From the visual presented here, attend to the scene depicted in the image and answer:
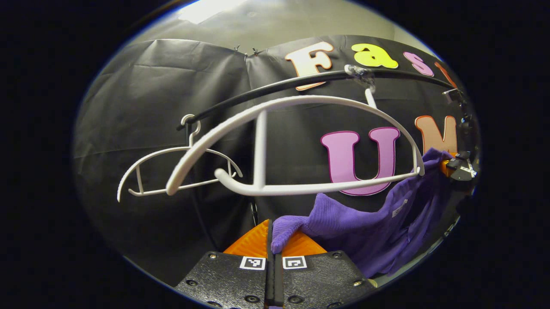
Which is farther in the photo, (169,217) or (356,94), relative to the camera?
(356,94)

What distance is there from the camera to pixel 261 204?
0.581 m

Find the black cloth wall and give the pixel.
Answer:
(145, 107)

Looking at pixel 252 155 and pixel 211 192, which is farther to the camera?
pixel 252 155

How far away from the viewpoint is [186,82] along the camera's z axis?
1.246 feet

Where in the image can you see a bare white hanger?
(300,142)

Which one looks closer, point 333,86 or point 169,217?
point 169,217

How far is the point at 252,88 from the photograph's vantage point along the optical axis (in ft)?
2.225

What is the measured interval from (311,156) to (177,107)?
55.1 cm

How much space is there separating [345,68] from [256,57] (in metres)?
0.857

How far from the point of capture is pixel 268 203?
22.43 inches

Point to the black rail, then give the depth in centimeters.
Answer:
(275, 87), 18.7 centimeters

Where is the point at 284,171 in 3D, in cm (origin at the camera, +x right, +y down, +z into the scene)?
(4.2, 6.6, 57.2)

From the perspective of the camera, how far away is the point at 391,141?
36.9 cm

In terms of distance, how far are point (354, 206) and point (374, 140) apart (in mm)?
292

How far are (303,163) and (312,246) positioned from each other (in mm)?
481

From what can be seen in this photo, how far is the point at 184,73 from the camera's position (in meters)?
0.367

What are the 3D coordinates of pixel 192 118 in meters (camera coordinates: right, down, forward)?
(-0.188, -0.102, 0.265)

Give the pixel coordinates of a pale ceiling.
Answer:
(279, 19)

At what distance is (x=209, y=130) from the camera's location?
1.511 ft

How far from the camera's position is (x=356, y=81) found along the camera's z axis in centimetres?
14.5

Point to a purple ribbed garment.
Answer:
(365,231)
